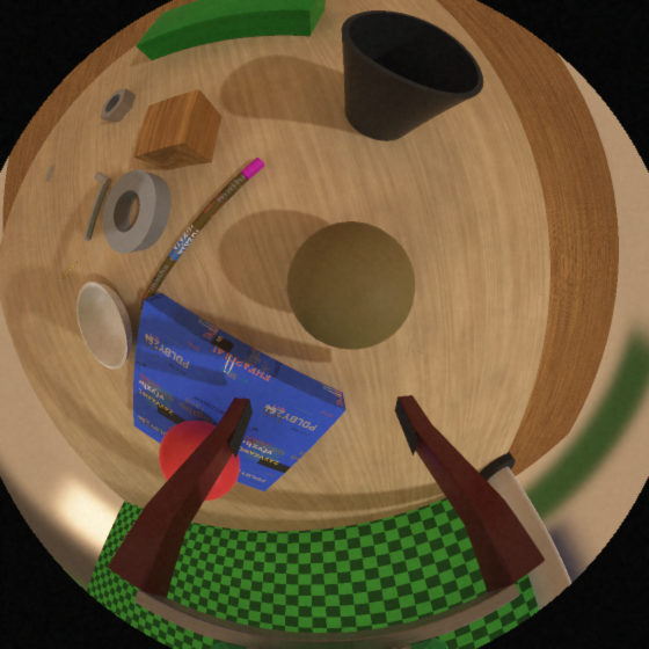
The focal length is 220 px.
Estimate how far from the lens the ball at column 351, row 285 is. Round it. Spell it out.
Eight centimetres.
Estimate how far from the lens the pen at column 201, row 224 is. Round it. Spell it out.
Twelve centimetres.
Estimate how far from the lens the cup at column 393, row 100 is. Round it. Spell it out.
Six centimetres.
